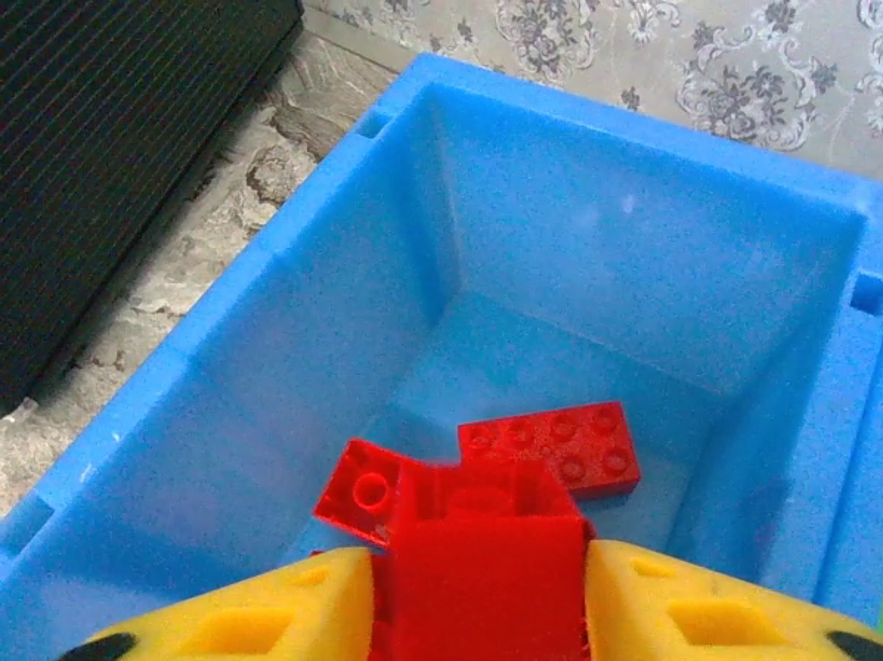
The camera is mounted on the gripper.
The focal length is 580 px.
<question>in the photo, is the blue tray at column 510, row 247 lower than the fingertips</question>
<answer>Nope.</answer>
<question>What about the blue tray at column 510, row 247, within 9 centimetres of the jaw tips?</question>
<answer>nope</answer>
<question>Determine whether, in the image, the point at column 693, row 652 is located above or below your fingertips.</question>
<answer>In the image, the point at column 693, row 652 is below the fingertips.</answer>
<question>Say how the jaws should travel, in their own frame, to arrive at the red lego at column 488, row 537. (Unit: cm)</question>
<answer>The fingertips need to go 0.1 centimetres to the right, 0.7 centimetres up and 0.0 centimetres forward.</answer>
